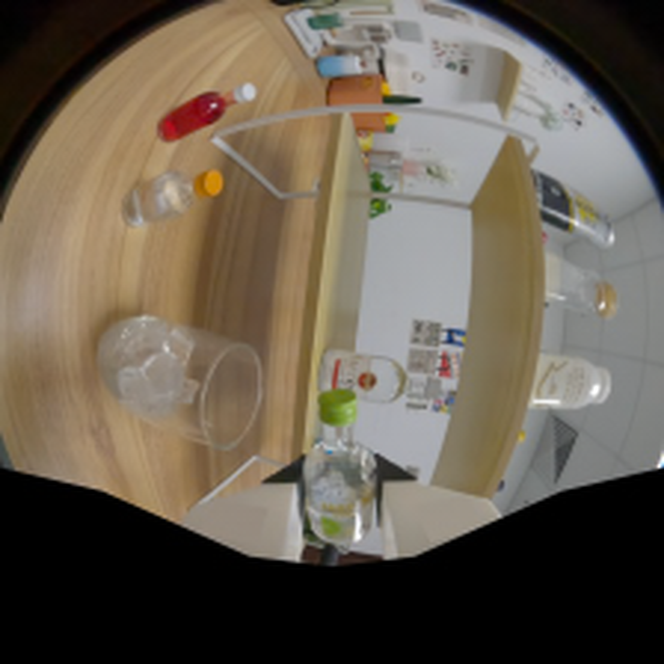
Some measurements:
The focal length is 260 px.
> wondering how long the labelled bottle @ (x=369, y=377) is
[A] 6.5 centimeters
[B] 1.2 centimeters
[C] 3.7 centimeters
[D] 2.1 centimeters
A
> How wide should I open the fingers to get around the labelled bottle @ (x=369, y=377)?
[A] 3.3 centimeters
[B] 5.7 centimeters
A
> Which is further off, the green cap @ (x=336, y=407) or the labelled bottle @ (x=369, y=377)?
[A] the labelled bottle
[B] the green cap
A
